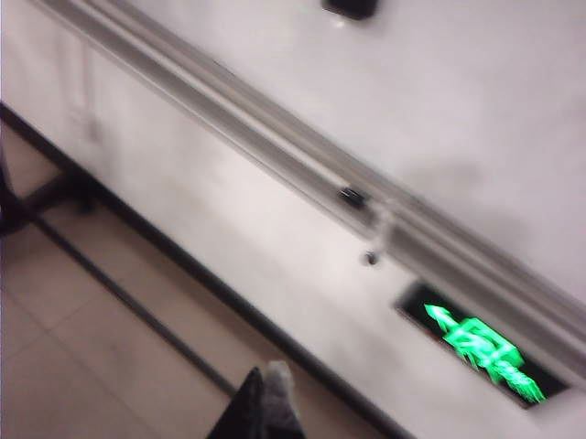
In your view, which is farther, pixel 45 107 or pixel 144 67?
pixel 45 107

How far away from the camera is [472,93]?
0.42 metres

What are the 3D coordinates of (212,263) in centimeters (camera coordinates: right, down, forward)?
(-29.1, 15.6, 141.8)

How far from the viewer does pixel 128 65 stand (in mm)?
584

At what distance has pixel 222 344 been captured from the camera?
1.42m

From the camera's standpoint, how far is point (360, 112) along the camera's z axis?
1.628 ft

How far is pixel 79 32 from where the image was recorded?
605mm

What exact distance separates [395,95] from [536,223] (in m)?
0.20

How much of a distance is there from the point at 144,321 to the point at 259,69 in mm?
1131

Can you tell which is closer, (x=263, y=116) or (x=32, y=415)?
(x=263, y=116)

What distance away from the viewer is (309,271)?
1.16 m

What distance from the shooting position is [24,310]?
1.34 meters

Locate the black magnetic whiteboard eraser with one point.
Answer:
[348,8]

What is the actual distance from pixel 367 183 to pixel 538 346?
0.860 feet

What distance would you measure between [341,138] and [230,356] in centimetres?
107.2

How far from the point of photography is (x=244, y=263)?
1.32 meters

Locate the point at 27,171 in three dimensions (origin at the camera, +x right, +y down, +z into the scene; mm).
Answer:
(-1103, -190, 1701)

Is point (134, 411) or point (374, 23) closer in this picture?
point (374, 23)
